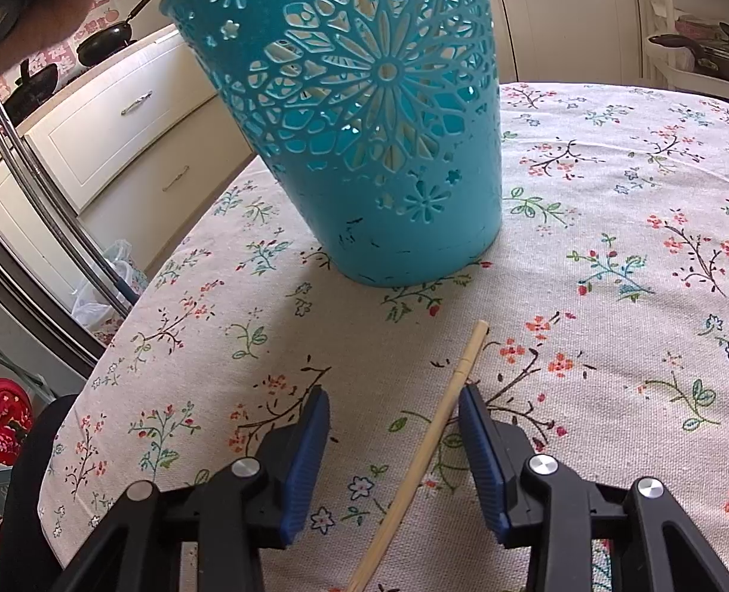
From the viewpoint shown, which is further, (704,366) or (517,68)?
(517,68)

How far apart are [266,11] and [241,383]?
6.08 inches

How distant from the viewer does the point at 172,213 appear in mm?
1206

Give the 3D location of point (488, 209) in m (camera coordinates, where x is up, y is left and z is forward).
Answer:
(0.040, -0.056, 0.158)

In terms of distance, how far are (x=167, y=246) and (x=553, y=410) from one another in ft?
4.511

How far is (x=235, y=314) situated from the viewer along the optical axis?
20.3cm

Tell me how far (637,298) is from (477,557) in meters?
0.119

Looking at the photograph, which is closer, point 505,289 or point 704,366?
point 704,366

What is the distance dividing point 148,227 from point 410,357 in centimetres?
127.7

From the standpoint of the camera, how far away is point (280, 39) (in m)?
0.086

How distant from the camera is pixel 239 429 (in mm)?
150

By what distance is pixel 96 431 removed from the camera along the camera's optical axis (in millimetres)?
178

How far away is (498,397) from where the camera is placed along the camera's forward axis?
4.77 inches

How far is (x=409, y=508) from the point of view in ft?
0.346

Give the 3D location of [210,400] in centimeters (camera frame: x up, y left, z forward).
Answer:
(-5.1, 7.7, 16.6)

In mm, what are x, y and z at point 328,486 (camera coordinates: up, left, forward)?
(-68, 14, 120)

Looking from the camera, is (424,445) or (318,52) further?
(424,445)

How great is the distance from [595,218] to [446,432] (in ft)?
0.435

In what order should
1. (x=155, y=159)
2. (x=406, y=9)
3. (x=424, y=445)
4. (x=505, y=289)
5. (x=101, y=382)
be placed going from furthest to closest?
(x=155, y=159)
(x=101, y=382)
(x=505, y=289)
(x=424, y=445)
(x=406, y=9)

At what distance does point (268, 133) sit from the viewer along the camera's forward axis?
12.0 cm

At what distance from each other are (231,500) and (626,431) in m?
0.118

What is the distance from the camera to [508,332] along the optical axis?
0.137 m

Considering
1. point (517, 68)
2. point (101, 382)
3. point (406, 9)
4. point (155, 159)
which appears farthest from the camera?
point (155, 159)
